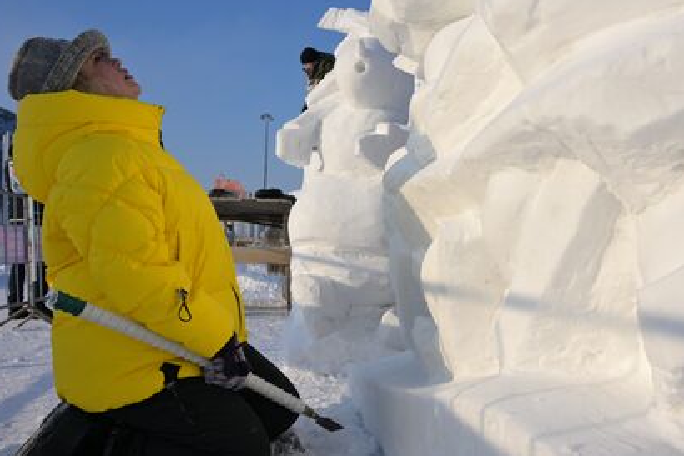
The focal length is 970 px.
<question>what depth is the jacket sleeve at (135, 249) at
Tell me briefly.</question>
<answer>The depth of the jacket sleeve at (135, 249) is 212 centimeters.</answer>
<question>For a two-finger grasp, how wide is the black glove at (227, 366)? Tell me briefly.</question>
<answer>The estimated width of the black glove at (227, 366) is 11 centimeters.</answer>
<question>Does the width of the jacket sleeve at (135, 249) exceed 47 centimeters?</question>
<answer>no</answer>
